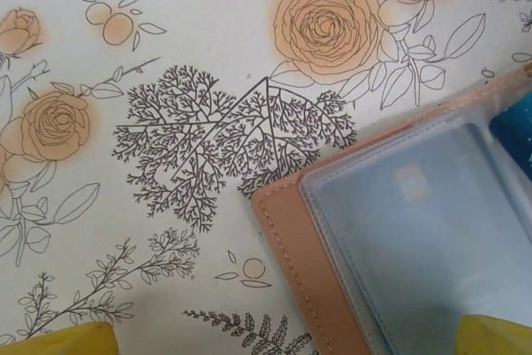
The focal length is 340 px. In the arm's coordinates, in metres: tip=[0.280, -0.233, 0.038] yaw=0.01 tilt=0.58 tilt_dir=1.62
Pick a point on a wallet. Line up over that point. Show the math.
Wallet: pixel (422, 227)
Going straight down, the gripper lands at: (286, 320)
Gap right in the picture ≈ 0.046 m
Gap up in the picture ≈ 0.031 m
Picture right, in the arm's axes = (cos(yaw), sin(yaw)) = (cos(0.01), sin(0.01)) = (1.000, 0.010)
Picture up, in the arm's axes = (-sin(yaw), cos(yaw)) = (-0.010, 1.000)
Move = gap right × picture right + gap up × picture up = 0.046 × (1.000, 0.010) + 0.031 × (-0.010, 1.000) = (0.046, 0.031) m
Target = tip + move = (0.280, -0.233) + (0.046, 0.031) = (0.326, -0.202) m
Distance to move = √(0.046² + 0.031²) = 0.055 m
Already lined up (within 0.02 m)? 0.055 ≥ 0.02, so no
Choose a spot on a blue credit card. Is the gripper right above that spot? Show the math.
Blue credit card: pixel (525, 127)
Going straight down, the gripper lands at: (286, 320)
Gap right in the picture ≈ 0.077 m
Gap up in the picture ≈ 0.060 m
Picture right, in the arm's axes = (cos(yaw), sin(yaw)) = (cos(0.01), sin(0.01)) = (1.000, 0.010)
Picture up, in the arm's axes = (-sin(yaw), cos(yaw)) = (-0.010, 1.000)
Move = gap right × picture right + gap up × picture up = 0.077 × (1.000, 0.010) + 0.060 × (-0.010, 1.000) = (0.076, 0.061) m
Target = tip + move = (0.280, -0.233) + (0.076, 0.061) = (0.356, -0.172) m
Distance to move = √(0.076² + 0.061²) = 0.097 m
Lined up (within 0.02 m)? 0.097 ≥ 0.02, so no
